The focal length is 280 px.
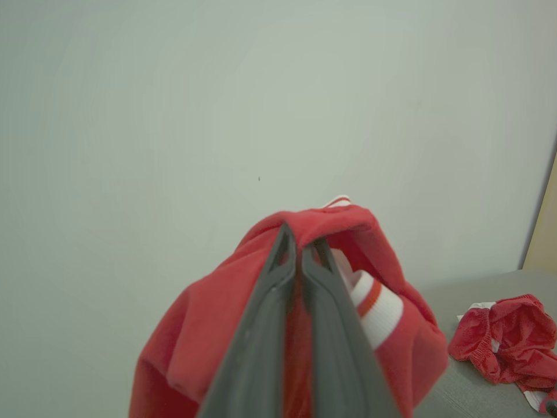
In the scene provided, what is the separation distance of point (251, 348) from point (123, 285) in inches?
21.48

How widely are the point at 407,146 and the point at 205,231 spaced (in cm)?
57.5

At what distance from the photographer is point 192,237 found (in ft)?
1.830

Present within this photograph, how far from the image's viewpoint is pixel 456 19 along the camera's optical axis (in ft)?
2.342

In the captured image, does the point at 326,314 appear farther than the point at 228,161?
No

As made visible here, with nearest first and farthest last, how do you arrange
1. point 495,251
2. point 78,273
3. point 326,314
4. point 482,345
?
point 326,314
point 482,345
point 78,273
point 495,251

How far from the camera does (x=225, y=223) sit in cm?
58.1

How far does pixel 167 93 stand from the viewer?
0.491 metres

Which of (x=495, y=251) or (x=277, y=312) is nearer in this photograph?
(x=277, y=312)

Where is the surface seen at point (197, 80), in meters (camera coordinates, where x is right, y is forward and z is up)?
(-0.141, 0.506, 0.226)

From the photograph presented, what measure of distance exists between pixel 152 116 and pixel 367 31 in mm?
495

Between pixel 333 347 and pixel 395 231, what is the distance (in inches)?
32.14

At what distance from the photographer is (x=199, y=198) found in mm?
549

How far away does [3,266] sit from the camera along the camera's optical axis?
438 mm

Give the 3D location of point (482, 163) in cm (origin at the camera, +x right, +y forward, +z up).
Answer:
(70.4, 91.6, 15.9)

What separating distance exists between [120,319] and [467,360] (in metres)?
0.628

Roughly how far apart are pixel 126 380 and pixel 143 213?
34.4 cm

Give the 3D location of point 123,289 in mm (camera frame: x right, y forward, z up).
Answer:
(-285, 521, -150)

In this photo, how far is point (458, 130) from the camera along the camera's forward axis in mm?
823

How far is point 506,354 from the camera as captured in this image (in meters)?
0.407

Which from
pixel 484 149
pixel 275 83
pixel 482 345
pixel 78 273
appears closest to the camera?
pixel 482 345

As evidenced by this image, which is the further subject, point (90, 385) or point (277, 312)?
point (90, 385)

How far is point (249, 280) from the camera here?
0.102 metres
